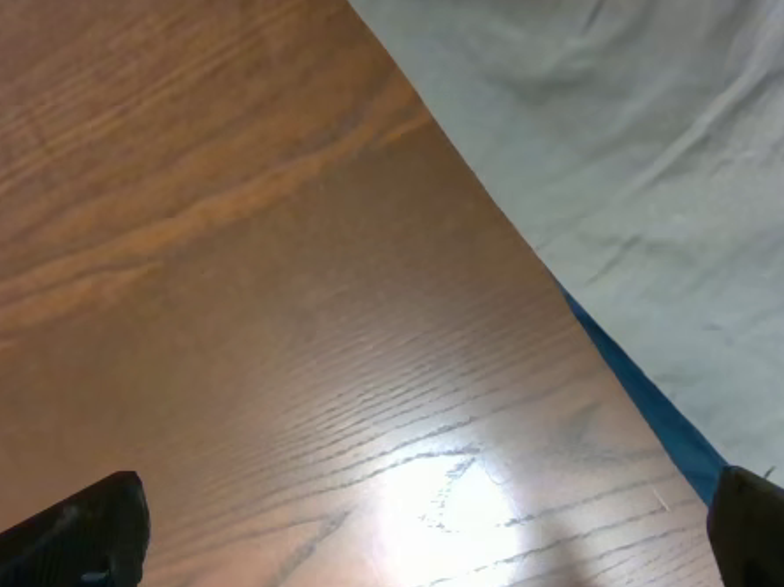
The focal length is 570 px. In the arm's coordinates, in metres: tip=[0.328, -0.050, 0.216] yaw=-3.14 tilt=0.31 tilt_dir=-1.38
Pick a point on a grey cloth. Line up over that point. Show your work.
Grey cloth: at (723, 143)
Going straight down, the gripper lands at: (451, 319)
Gap right in the image ≈ 0.139 m
Gap up in the image ≈ 0.095 m
Image right, in the arm's axes = (cos(yaw), sin(yaw)) = (cos(-3.14), sin(-3.14)) = (-1.000, -0.002)
Image up, in the arm's axes = (-sin(yaw), cos(yaw)) = (0.002, -1.000)
Move = gap right × image right + gap up × image up = 0.139 × (-1.000, -0.002) + 0.095 × (0.002, -1.000) = (-0.139, -0.095) m
New position = tip + move = (0.328, -0.050) + (-0.139, -0.095) = (0.189, -0.145) m
Distance to move = √((-0.139)² + (-0.095)²) = 0.168 m
Lined up already (within 0.02 m)? 0.168 ≥ 0.02, so no
